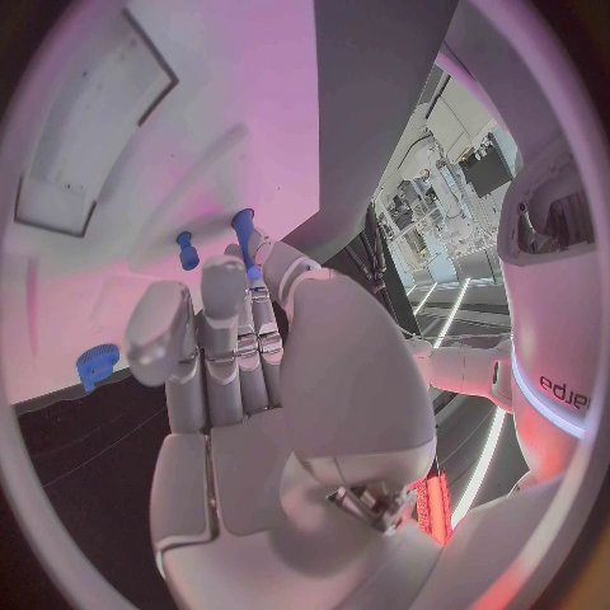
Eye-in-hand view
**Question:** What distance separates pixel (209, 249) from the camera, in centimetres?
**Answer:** Somewhere near 14.0 centimetres.

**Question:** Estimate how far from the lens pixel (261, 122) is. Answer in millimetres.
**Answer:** About 77 millimetres from the camera.

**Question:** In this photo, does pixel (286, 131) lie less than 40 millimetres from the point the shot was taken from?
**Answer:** No.

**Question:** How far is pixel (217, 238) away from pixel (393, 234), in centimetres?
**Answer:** Best guess: 386.6 centimetres.

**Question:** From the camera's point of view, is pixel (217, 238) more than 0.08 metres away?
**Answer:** Yes.

